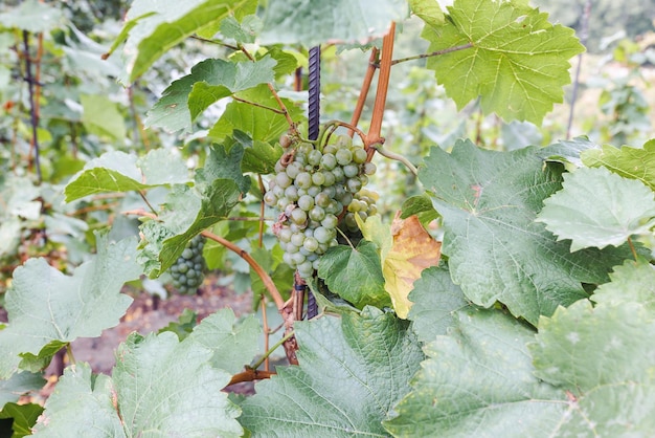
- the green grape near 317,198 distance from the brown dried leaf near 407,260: 4.3 inches
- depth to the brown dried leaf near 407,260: 27.3 inches
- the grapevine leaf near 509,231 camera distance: 25.3 inches
